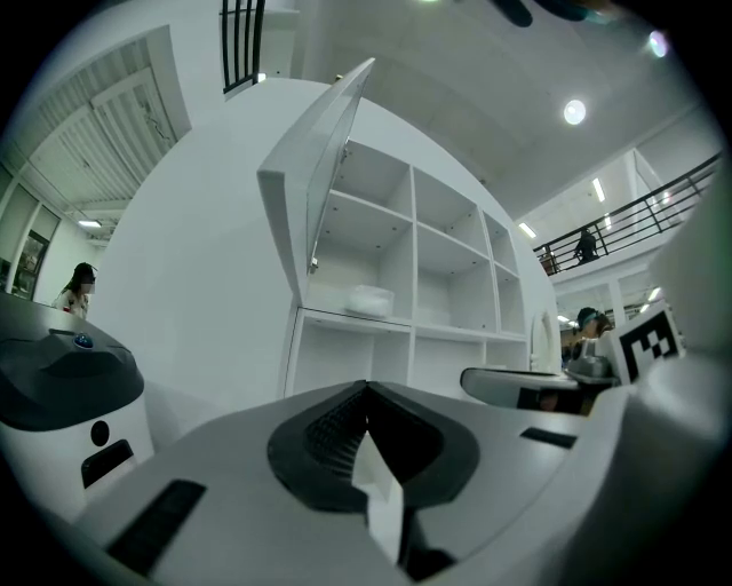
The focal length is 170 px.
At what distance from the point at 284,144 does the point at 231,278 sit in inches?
26.06

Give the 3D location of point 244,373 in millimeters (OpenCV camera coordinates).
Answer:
(-420, 276, 496)

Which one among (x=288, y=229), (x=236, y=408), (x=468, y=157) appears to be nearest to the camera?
(x=288, y=229)

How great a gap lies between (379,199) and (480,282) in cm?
61.0

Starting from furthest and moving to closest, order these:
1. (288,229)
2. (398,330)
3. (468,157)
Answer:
(468,157), (398,330), (288,229)

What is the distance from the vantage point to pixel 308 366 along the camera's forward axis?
524 mm

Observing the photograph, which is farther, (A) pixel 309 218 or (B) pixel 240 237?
(B) pixel 240 237

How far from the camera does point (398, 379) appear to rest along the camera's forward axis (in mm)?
416

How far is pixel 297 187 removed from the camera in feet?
0.298

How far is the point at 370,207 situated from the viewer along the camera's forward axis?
0.472m

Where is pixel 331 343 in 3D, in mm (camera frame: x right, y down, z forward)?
(-116, 169, 566)

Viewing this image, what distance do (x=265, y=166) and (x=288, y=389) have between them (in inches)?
13.97

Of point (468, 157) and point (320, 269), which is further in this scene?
point (468, 157)

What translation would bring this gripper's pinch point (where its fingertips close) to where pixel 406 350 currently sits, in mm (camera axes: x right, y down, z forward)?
(95, 88, 304)

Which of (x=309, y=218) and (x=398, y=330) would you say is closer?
(x=309, y=218)

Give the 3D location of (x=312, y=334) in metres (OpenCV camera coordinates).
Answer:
(-0.175, 0.135, 0.552)

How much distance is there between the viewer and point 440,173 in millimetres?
1152

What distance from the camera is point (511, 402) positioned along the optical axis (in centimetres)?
9.6

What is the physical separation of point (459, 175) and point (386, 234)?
53.41 inches

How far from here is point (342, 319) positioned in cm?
36.3

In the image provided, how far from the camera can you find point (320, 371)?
0.535m

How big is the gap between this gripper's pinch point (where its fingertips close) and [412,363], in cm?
32.7

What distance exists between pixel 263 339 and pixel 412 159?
1.452 meters

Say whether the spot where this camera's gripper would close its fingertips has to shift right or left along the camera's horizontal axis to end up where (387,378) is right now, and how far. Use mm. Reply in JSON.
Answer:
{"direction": "right", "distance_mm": 55}

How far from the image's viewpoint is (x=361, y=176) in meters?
0.679

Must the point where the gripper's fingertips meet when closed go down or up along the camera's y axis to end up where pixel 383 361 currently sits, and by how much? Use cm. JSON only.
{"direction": "down", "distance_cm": 15.5}

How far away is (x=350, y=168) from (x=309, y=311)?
65.2cm
